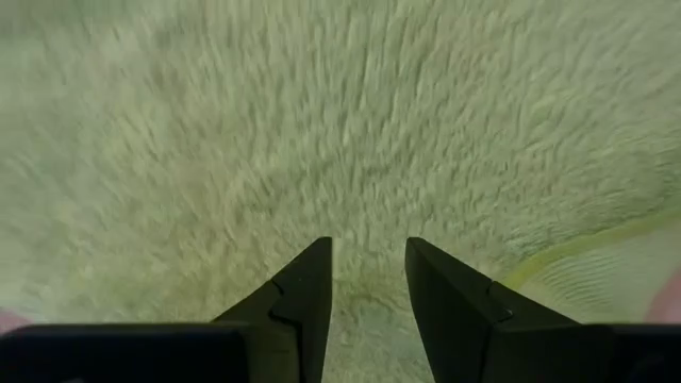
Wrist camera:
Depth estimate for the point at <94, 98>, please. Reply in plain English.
I'd say 12.0 centimetres.
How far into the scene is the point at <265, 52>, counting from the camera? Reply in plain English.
Close to 12.3 centimetres.
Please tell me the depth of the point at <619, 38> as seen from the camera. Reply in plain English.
It's roughly 13.2 centimetres from the lens.
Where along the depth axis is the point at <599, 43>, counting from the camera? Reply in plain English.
13.1 centimetres.
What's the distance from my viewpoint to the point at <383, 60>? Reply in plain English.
Around 12.6 centimetres.
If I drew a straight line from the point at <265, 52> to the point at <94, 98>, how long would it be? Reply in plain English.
Roughly 6.2 centimetres in a straight line.
